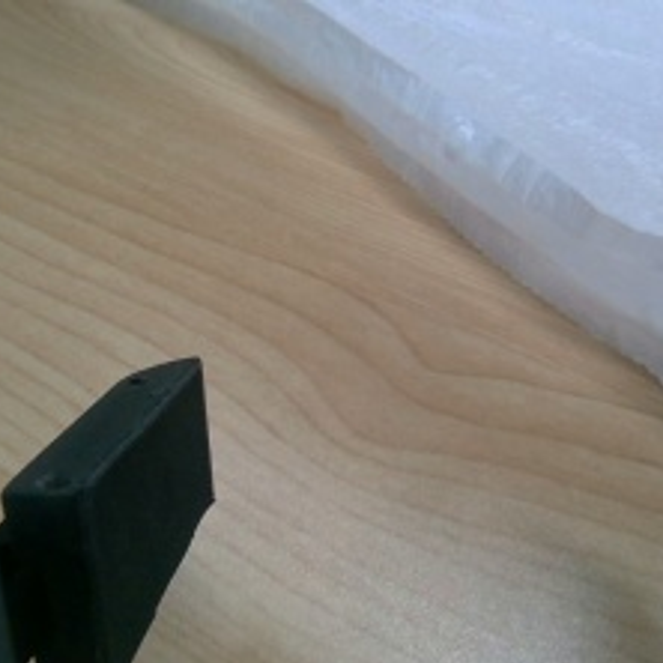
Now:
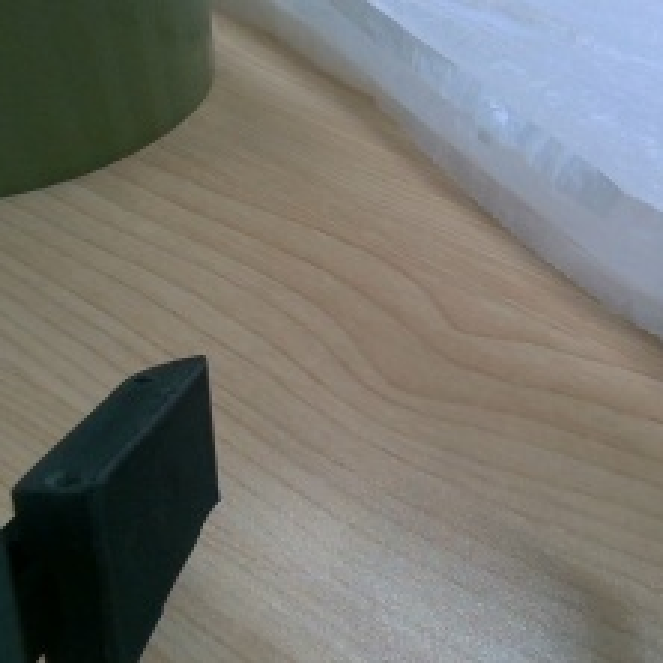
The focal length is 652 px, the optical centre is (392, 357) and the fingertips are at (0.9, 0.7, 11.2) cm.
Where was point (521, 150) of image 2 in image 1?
[489, 167]
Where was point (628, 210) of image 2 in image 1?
[605, 230]
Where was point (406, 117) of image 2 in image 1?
[373, 134]
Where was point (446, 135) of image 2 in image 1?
[413, 153]
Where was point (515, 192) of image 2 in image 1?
[487, 211]
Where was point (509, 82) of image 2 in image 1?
[477, 90]
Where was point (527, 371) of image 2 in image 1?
[503, 412]
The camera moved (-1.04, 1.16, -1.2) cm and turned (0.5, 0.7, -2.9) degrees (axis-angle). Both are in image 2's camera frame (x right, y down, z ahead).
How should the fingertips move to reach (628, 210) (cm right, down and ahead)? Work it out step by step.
Same point in image 1: (605, 230)
Lens distortion: small
Corrected for the turn = (605, 230) rotated by (-0.5, -0.7, 2.9) degrees = (602, 247)
Shift in y = 247 - 210 = 37 px
Pixels from centre = 247 - 357 = -110 px
Depth = (focal length * move down - pixels from centre * move ahead) / shift = (652 * 1.16 - (-110) * (-1.2)) / 37 = (756.32 - 132) / 37 = 624.32 / 37 = 16.9 cm
Right of the camera = (x - centre x) * depth / focal length = (628 - 392) * 16.9 / 652 = 6.1 cm
Down from the camera = (y - centre y) * depth / focal length = (210 - 357) * 16.9 / 652 = -3.8 cm
From the fingertips = (right, down, depth) - fingertips = (6.1, -3.8, 16.9) - (0.9, 0.7, 11.2) = (5.2, -4.5, 5.7) cm
If I closed now, would that point be between the fingertips? no
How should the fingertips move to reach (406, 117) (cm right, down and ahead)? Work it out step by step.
Same point in image 1: (373, 134)
Lens distortion: small
Corrected for the turn = (373, 134) rotated by (-0.5, -0.7, 2.9) degrees = (376, 139)
Shift in x = 376 - 406 = -30 px
Pixels from centre = 376 - 392 = -16 px
Depth = (focal length * move right - pixels from centre * move ahead) / shift = (652 * (-1.04) - (-16) * (-1.2)) / (-30) = (-678.08 - 19.2) / (-30) = -697.28 / (-30) = 23.2 cm
Right of the camera = (x - centre x) * depth / focal length = (406 - 392) * 23.2 / 652 = 0.5 cm
Down from the camera = (y - centre y) * depth / focal length = (117 - 357) * 23.2 / 652 = -8.5 cm
From the fingertips = (right, down, depth) - fingertips = (0.5, -8.5, 23.2) - (0.9, 0.7, 11.2) = (-0.4, -9.2, 12.0) cm
If I closed now, would that point be between the fingertips? no
